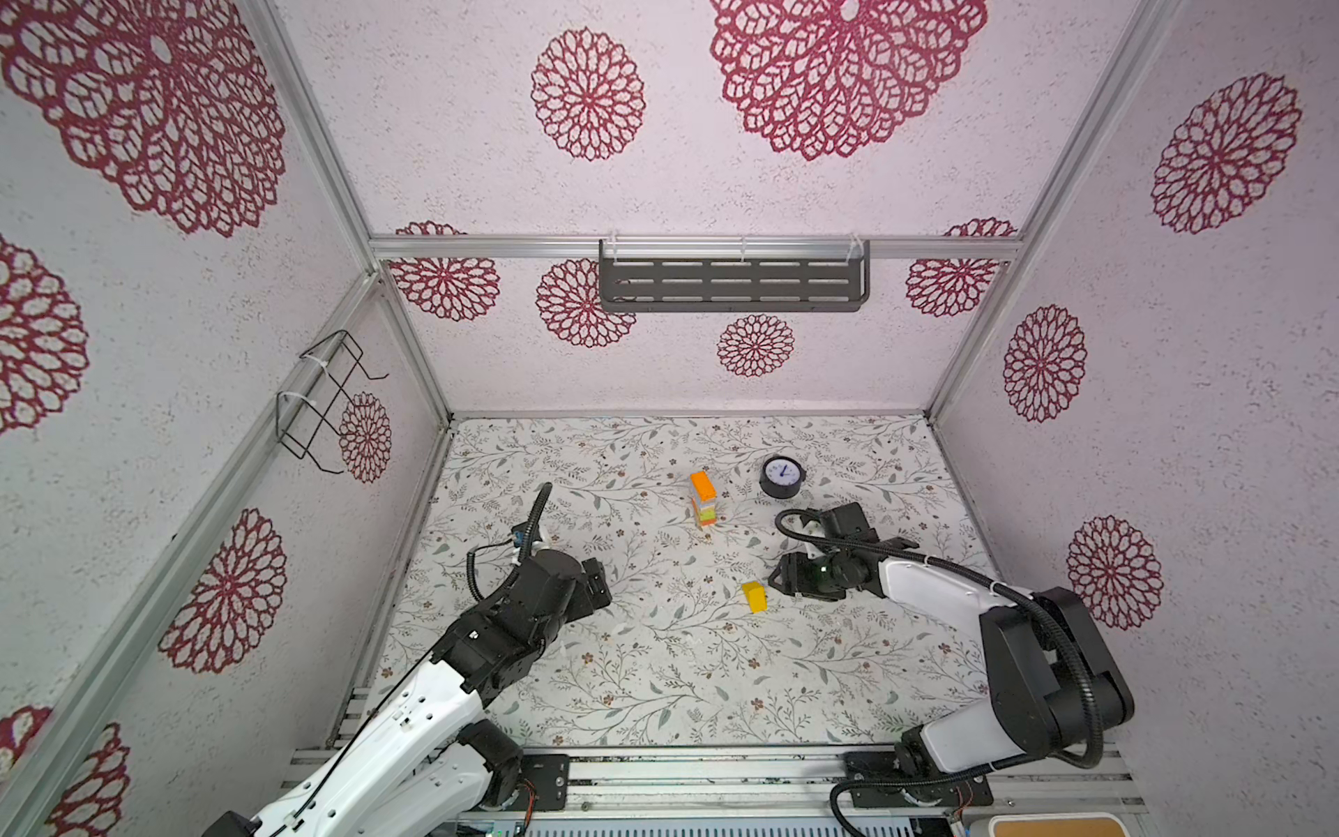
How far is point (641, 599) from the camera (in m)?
0.942
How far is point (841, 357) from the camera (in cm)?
117.4
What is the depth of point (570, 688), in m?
0.845
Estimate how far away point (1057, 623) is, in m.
0.498
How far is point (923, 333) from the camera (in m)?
1.122
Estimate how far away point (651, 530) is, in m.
1.040
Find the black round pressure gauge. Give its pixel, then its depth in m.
(782, 476), 1.093 m
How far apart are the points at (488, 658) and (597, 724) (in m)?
0.368
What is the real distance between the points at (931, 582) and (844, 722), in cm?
35.9
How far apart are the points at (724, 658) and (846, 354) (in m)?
0.715
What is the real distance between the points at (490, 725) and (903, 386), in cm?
110.6
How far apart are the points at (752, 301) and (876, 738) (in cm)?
75.7
